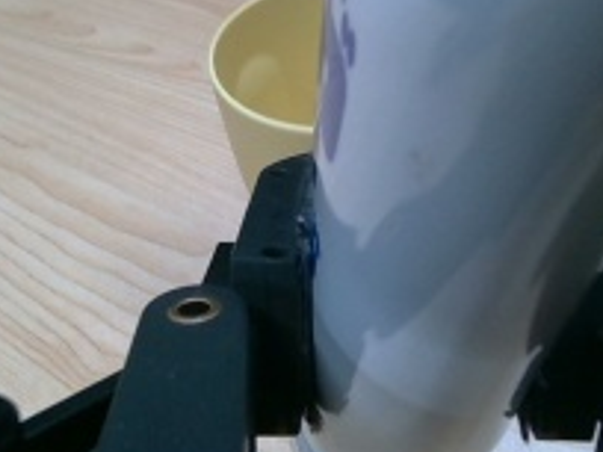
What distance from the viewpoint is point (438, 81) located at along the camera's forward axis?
0.156 ft

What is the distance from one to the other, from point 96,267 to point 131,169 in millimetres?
59

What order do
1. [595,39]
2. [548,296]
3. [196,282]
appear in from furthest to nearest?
[196,282] → [548,296] → [595,39]

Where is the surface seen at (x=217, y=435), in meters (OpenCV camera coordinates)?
(-0.007, 0.018, 0.056)

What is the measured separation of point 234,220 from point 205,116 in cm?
7.7

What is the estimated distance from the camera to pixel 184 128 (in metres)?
0.340

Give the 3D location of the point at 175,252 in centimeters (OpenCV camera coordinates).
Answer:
(-5.4, 1.1, 28.8)

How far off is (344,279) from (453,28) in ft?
0.104

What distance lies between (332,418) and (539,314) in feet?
0.105

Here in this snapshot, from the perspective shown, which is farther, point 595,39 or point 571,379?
point 571,379

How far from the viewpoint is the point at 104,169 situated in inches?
12.87

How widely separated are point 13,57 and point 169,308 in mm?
380

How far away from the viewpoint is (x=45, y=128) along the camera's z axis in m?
0.352

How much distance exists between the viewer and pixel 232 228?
29.2cm

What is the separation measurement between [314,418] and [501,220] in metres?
0.045

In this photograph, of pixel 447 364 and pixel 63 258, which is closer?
pixel 447 364

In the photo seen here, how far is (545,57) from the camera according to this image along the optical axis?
0.042m

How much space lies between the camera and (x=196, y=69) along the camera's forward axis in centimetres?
37.1

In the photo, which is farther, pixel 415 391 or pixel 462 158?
pixel 415 391

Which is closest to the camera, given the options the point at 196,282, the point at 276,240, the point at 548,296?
the point at 548,296

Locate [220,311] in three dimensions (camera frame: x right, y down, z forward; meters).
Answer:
(-0.009, 0.010, 0.074)

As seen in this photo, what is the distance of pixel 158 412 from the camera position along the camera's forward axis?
5.9 cm

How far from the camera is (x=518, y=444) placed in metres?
0.217
